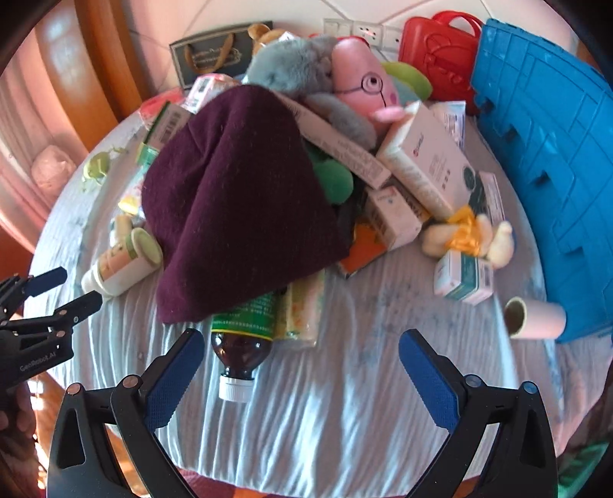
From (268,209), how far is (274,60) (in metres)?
0.144

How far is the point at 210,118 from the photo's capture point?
0.515 ft

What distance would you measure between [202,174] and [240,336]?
0.128 m

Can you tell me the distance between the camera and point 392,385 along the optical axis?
0.178 m

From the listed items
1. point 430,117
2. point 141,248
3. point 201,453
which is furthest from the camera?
point 141,248

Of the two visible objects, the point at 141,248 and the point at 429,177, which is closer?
the point at 429,177

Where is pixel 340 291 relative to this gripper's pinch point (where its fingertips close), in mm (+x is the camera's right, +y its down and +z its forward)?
(35, -9, 91)

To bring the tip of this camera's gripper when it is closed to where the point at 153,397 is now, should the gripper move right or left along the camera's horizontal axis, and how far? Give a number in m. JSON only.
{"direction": "left", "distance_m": 0.052}

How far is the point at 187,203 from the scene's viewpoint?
0.175 meters

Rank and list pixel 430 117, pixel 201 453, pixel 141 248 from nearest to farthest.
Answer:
pixel 201 453 → pixel 430 117 → pixel 141 248

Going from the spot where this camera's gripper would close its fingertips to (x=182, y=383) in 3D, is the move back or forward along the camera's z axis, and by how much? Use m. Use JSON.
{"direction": "back", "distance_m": 0.046}

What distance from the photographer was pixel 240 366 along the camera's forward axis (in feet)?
0.539

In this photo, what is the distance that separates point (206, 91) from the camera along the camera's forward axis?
275 mm

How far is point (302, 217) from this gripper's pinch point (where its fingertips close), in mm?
72

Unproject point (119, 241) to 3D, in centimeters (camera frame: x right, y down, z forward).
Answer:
(-19.5, -2.1, 19.7)

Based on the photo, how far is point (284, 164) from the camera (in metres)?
0.150

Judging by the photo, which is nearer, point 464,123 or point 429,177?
point 429,177

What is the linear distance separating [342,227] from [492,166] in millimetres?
360

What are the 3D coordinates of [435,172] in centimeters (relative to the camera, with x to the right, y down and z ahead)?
(12.3, -8.2, 18.1)

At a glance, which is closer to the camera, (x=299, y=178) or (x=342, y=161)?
(x=299, y=178)

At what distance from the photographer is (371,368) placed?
7.34 inches

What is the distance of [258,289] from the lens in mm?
163

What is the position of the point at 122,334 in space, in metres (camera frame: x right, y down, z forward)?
(-0.200, 0.081, 0.198)

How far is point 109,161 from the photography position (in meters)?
0.329

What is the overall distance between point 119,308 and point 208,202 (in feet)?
0.615

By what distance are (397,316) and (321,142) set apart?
171 mm

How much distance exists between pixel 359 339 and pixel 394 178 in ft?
0.519
